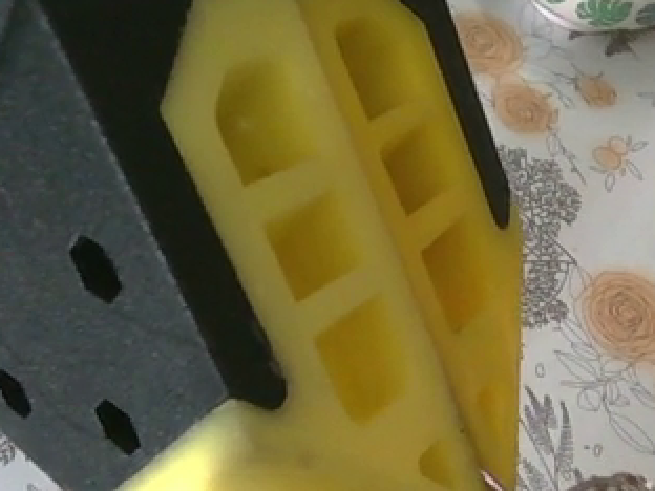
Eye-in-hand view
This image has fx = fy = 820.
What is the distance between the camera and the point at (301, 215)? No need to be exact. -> ~3 in
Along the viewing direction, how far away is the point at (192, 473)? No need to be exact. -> ~3 in
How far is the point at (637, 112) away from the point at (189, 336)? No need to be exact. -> ~14 in
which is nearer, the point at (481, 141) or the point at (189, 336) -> the point at (189, 336)
